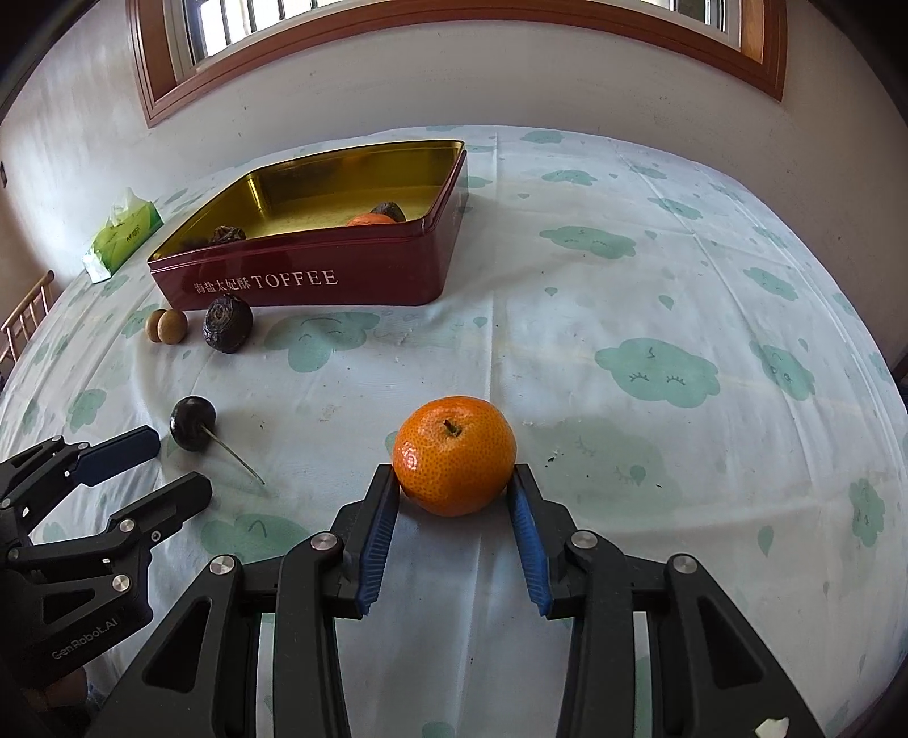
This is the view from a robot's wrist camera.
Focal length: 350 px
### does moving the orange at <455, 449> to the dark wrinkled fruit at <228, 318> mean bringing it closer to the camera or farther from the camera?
farther

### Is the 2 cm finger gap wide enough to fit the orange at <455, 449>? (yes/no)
no

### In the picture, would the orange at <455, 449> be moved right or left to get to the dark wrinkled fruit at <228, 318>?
left

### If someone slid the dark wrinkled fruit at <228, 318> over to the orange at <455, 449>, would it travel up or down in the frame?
down

